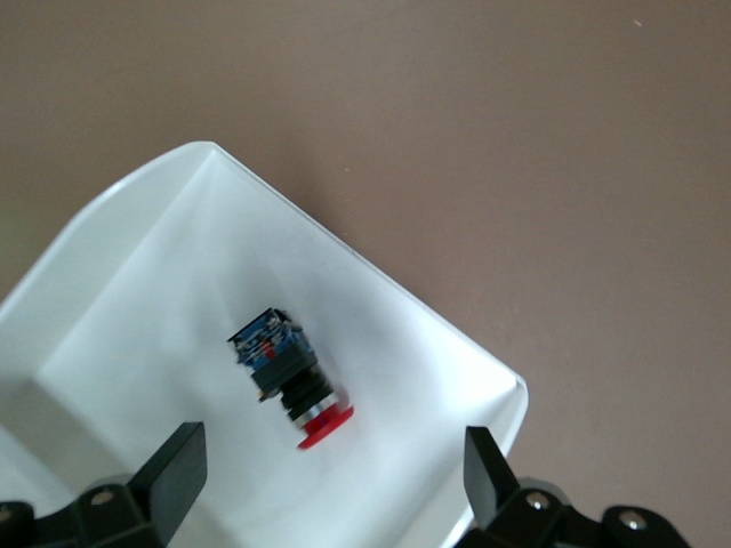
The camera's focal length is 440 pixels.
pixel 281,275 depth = 11 in
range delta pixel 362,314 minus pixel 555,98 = -6 in
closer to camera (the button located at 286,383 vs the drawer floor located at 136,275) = the button
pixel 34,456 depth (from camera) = 11 in
